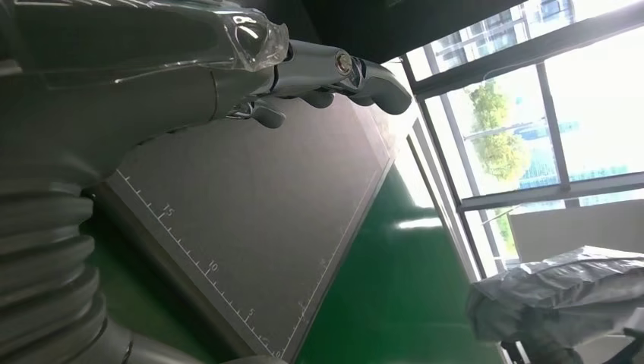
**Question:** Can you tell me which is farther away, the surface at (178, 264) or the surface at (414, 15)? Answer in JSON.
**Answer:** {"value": "surface at (414, 15)"}

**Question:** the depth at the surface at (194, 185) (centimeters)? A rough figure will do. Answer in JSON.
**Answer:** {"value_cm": 22}

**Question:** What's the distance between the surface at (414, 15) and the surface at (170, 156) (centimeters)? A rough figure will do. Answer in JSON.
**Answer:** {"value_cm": 28}

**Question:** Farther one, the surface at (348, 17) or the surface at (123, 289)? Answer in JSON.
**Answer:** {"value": "surface at (348, 17)"}

